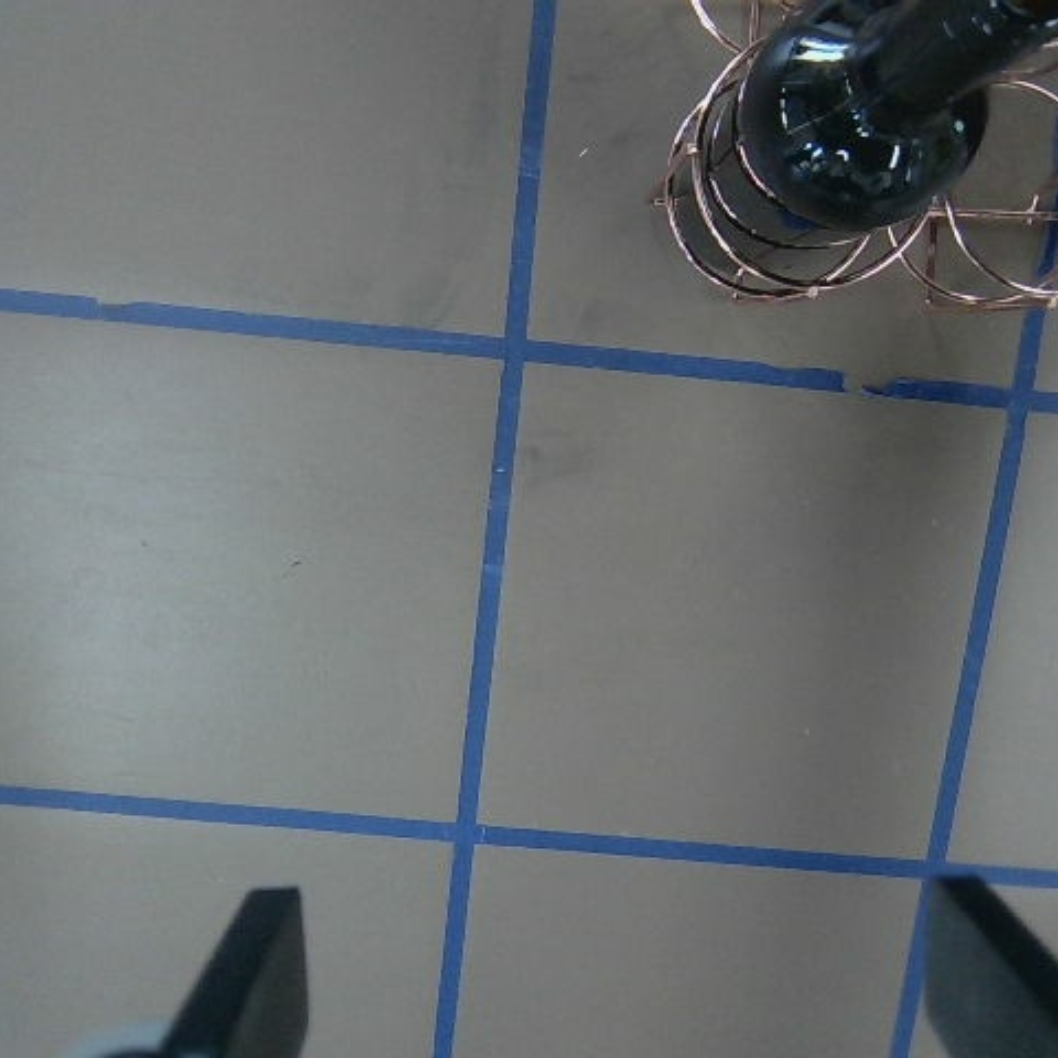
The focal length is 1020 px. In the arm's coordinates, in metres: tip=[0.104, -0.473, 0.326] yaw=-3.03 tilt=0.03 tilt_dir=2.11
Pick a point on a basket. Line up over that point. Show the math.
Basket: at (968, 254)
Spot straight below the gripper: (550, 569)
Gap right in the picture ~ 0.181 m
Gap up in the picture ~ 0.140 m
Picture right, in the arm's axes = (cos(yaw), sin(yaw)) = (cos(-3.03), sin(-3.03)) = (-0.994, -0.111)
Picture up, in the arm's axes = (-sin(yaw), cos(yaw)) = (0.111, -0.994)
Move = gap right * picture right + gap up * picture up = 0.181 * (-0.994, -0.111) + 0.140 * (0.111, -0.994) = (-0.164, -0.159) m
Target = tip + move = (0.104, -0.473) + (-0.164, -0.159) = (-0.060, -0.632) m
Length of the move = sqrt((-0.164)**2 + (-0.159)**2) = 0.228 m
Already lined up (within 0.02 m)? 0.228 >= 0.02, so no
